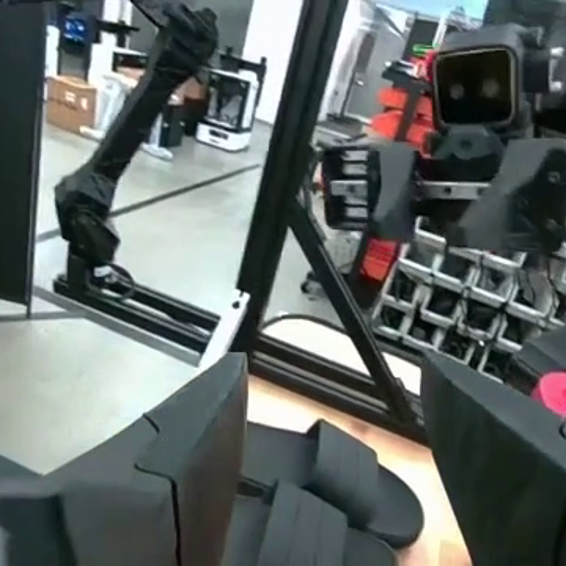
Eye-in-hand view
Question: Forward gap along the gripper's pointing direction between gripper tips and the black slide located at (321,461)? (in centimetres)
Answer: Roughly 27.5 centimetres ahead of the tips.

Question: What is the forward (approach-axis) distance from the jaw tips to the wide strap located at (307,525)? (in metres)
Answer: Something like 0.210 metres.

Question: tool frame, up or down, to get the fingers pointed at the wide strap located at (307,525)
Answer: You'd move down.

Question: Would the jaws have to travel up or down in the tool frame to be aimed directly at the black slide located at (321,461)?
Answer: It's down.

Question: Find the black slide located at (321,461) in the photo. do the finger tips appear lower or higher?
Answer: In the photo, the finger tips appear higher than the black slide located at (321,461).

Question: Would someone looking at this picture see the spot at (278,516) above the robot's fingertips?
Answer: No.

